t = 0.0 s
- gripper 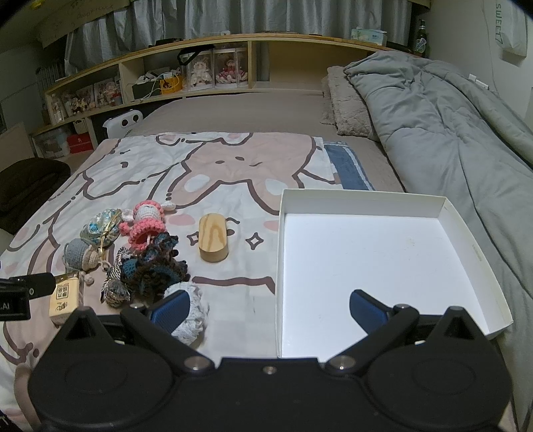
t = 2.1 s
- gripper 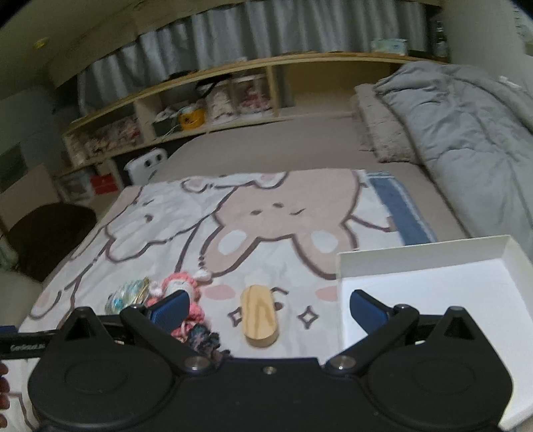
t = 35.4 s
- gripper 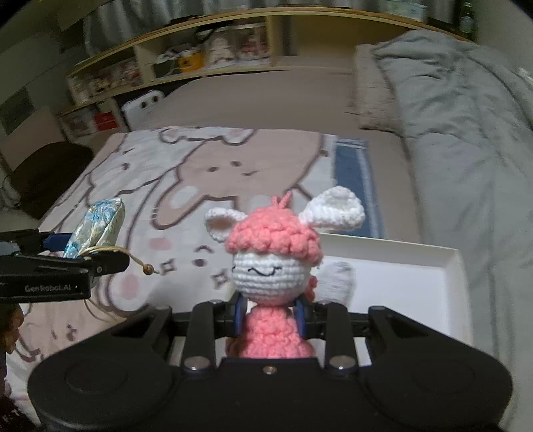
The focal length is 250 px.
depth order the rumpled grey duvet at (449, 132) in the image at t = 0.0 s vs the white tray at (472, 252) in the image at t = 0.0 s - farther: The rumpled grey duvet.
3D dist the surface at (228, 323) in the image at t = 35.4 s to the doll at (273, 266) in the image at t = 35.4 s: 0.03 m.
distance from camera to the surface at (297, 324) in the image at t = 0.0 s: 0.28 m.
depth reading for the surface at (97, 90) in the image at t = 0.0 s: 1.09 m.
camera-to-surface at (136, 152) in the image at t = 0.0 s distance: 0.62 m.
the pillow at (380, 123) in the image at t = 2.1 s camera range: 0.71 m.
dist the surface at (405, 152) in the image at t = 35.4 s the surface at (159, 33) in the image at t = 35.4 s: 1.18 m.
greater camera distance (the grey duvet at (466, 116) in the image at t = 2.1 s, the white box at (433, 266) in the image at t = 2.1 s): The grey duvet.
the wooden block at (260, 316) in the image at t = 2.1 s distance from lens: 0.31 m.
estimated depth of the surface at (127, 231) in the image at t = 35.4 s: 0.44 m.
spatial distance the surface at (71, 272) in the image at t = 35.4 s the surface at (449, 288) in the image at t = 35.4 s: 0.44 m.
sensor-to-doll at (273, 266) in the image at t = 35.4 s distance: 0.11 m.
